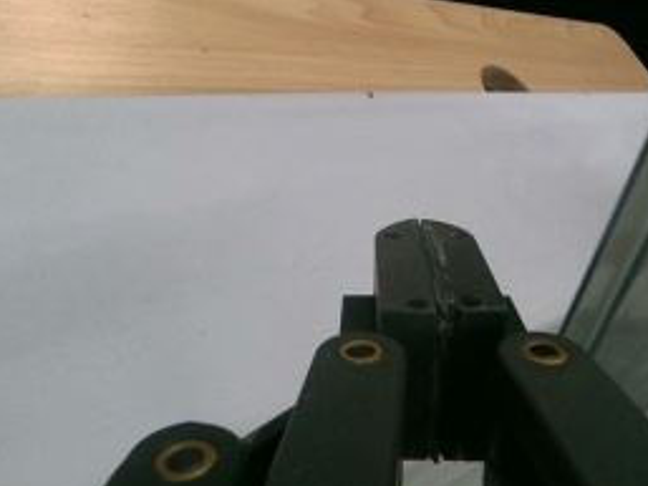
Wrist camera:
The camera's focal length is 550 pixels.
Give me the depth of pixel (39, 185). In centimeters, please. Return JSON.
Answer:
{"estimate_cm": 16.1}
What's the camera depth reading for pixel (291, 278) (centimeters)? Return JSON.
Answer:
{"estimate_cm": 18.1}
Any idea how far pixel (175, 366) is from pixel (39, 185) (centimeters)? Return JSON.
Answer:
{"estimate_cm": 6.5}
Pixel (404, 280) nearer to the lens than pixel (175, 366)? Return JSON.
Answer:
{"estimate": true}
